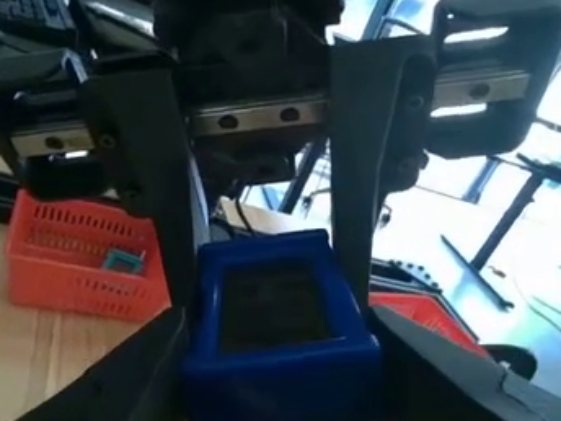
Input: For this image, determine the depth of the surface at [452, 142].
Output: 0.196 m
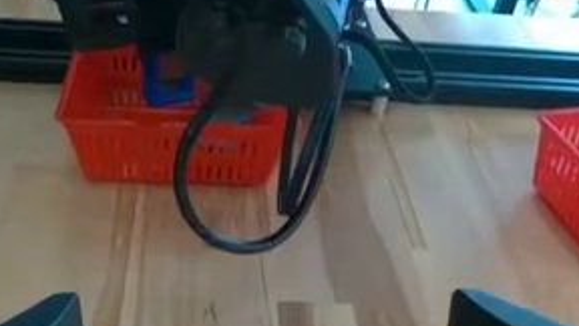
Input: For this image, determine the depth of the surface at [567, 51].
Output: 0.649 m
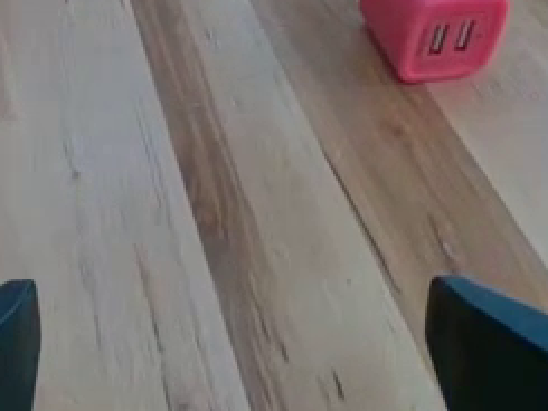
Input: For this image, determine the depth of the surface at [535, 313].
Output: 0.097 m
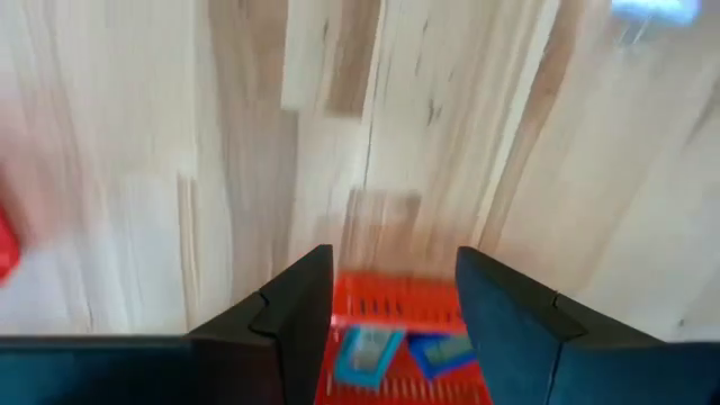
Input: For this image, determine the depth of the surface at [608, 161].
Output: 0.215 m
